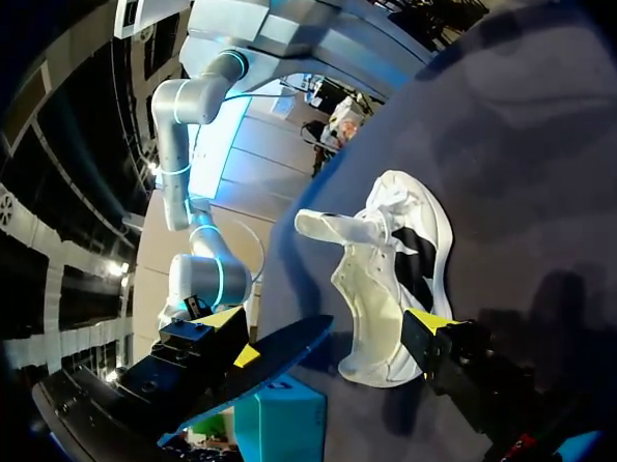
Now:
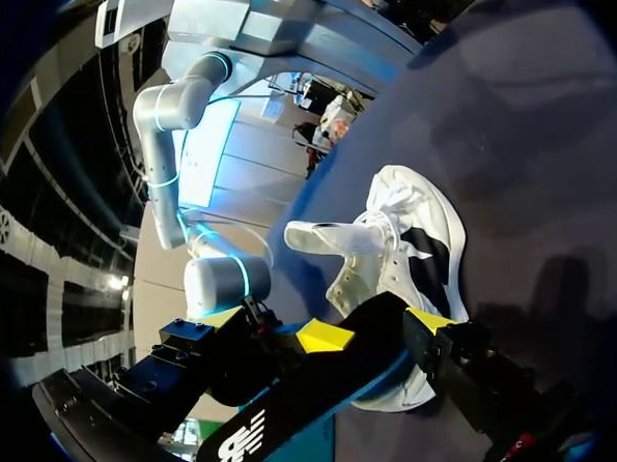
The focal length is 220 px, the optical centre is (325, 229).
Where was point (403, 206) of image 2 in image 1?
[399, 208]
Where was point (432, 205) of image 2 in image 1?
[425, 209]
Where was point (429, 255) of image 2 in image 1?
[415, 252]
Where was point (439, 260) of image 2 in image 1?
[424, 257]
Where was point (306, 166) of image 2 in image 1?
[313, 163]
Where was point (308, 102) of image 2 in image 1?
[318, 100]
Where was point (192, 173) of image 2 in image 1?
[200, 164]
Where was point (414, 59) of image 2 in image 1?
[422, 70]
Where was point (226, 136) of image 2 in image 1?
[236, 130]
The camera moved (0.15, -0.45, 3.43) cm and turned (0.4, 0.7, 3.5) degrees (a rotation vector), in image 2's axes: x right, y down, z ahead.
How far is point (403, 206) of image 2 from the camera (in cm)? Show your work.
Match in image 1: (399, 208)
Lens distortion: small
Without the rotation = (399, 208) rotated by (-0.4, -0.7, -3.5) degrees = (395, 205)
Disparity in x = 395 - 403 = -8 px, too small to triangulate
Estimated depth ≈ 21.7 cm
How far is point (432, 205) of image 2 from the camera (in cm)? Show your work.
Match in image 1: (425, 209)
Lens distortion: too large to triangulate
Estimated depth ≈ 21.2 cm
